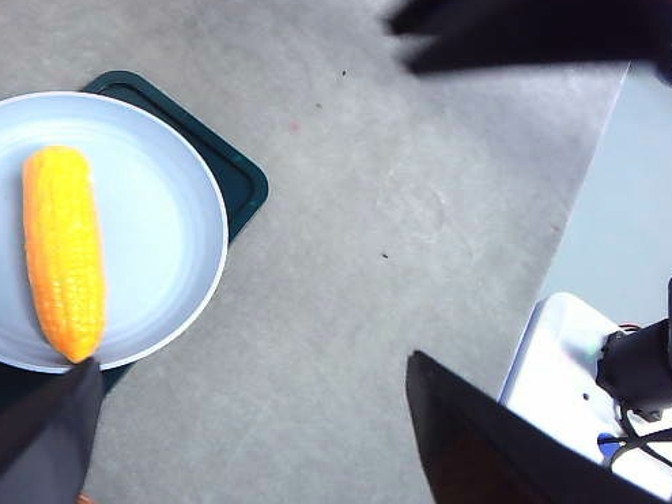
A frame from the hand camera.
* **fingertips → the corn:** 11.8 inches
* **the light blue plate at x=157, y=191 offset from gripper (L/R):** 3.0 inches left
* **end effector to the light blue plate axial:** 13.3 inches
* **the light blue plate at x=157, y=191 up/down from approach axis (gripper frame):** 2.7 inches down
